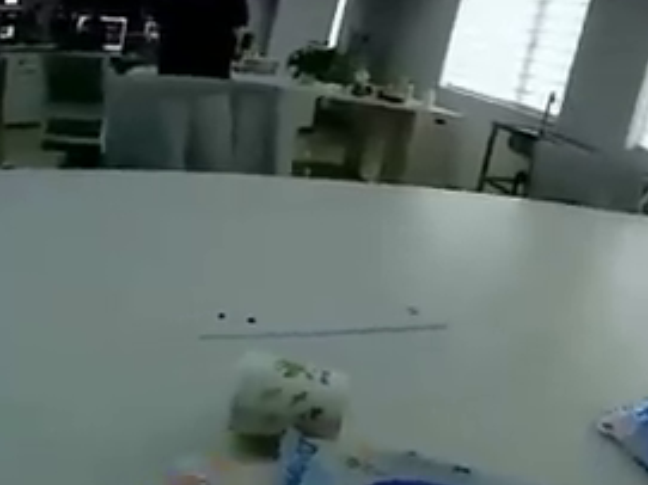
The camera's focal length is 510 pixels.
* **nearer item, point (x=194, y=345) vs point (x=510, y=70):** Point (x=194, y=345)
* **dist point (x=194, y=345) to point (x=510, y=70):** 384 cm
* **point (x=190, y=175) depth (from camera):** 101 cm
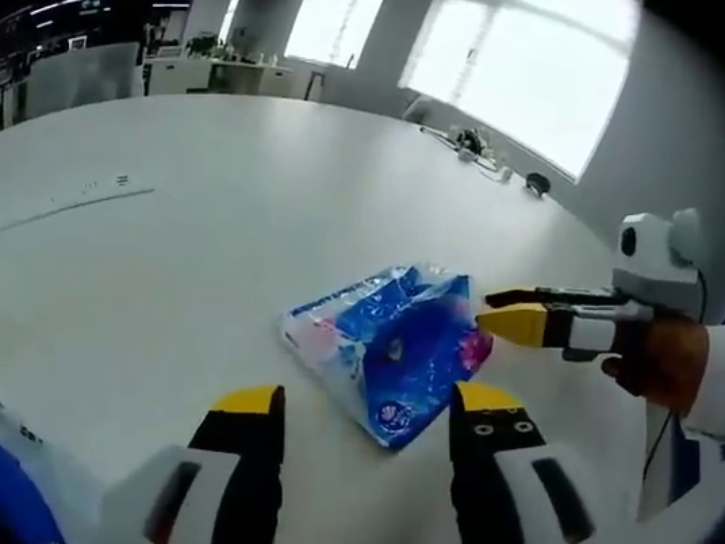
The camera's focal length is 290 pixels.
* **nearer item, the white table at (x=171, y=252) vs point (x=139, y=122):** The white table at (x=171, y=252)
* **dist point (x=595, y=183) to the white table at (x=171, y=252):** 211 cm
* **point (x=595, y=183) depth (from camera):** 134 cm
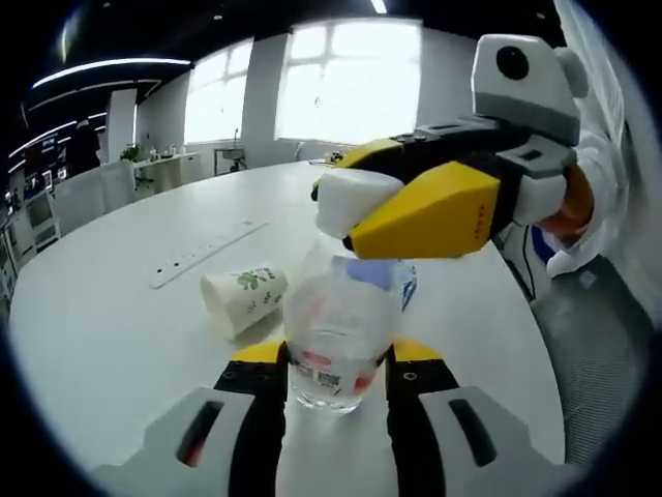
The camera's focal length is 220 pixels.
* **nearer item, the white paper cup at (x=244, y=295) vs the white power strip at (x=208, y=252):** The white paper cup
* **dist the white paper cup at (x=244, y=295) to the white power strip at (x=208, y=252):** 21 cm
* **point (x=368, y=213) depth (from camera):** 6 cm
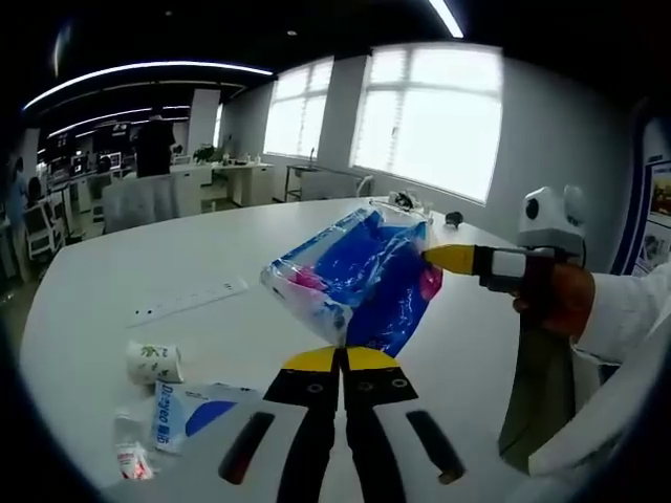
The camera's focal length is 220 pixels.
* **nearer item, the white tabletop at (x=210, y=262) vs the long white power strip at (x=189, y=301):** The long white power strip
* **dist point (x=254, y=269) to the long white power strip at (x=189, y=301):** 19 cm
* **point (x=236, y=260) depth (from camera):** 56 cm
